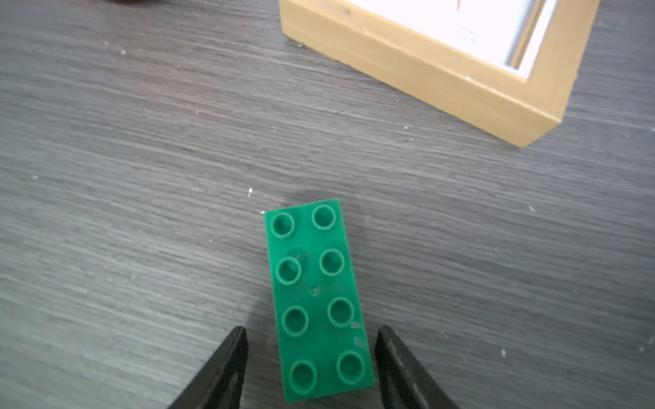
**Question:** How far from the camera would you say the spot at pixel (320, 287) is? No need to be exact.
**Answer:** roughly 8 cm

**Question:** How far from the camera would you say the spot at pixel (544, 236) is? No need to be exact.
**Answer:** roughly 10 cm

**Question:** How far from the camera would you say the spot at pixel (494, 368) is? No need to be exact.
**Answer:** roughly 9 cm

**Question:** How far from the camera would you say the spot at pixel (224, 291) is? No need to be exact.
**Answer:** roughly 10 cm

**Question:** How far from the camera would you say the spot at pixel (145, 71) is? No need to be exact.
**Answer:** roughly 14 cm

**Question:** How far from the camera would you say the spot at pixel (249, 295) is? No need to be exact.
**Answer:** roughly 10 cm

